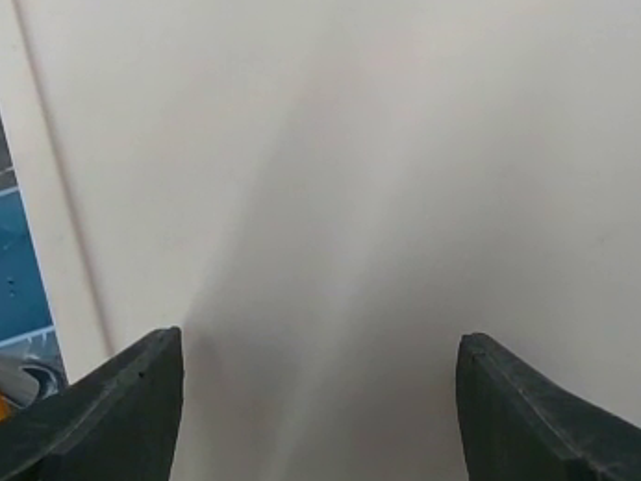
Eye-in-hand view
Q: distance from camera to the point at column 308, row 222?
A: About 16.0 centimeters.
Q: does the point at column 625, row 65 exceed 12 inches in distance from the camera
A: No
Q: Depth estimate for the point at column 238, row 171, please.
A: I'd estimate 16.4 centimeters.
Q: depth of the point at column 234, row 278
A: Its depth is about 15.8 centimeters.
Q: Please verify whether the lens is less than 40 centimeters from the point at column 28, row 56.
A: Yes
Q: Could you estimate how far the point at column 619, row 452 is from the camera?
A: About 8.3 centimeters from the camera.
